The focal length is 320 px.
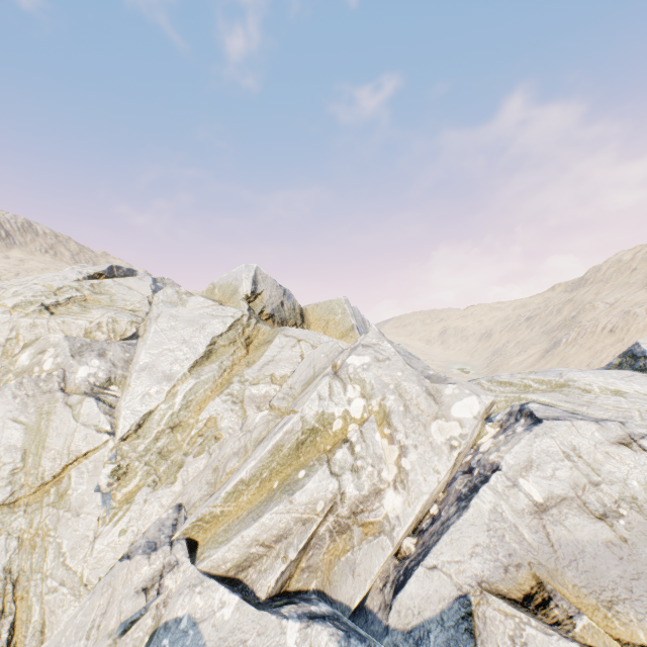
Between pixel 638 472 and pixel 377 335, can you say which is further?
pixel 377 335

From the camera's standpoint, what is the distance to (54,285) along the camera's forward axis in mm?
20016

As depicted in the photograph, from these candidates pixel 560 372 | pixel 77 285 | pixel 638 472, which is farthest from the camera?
pixel 77 285

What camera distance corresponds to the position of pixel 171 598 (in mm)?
6406

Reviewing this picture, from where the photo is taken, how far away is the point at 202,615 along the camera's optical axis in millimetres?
5770

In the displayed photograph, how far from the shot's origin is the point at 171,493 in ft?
35.9

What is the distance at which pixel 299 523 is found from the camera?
22.8ft

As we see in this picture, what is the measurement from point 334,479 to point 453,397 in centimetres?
350

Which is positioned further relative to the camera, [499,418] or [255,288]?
[255,288]

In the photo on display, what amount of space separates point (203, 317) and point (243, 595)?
12131mm

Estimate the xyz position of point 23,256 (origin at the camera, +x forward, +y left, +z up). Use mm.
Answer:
(66125, 61269, 13742)

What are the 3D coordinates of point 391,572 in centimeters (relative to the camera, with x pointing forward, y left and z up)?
(620, -131, -478)

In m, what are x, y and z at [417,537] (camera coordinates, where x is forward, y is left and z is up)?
(6.89, -1.99, -4.55)

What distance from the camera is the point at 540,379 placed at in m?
14.7

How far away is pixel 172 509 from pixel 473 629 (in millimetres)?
8593

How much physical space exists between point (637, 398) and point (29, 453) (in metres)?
22.6

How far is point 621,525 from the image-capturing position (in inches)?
216

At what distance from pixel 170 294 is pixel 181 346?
5296 millimetres

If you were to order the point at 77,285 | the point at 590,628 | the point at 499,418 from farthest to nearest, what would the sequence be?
the point at 77,285, the point at 499,418, the point at 590,628

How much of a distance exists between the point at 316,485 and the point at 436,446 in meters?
2.77

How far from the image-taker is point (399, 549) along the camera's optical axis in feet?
22.1

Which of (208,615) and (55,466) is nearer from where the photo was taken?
(208,615)

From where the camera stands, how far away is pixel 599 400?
1191 centimetres
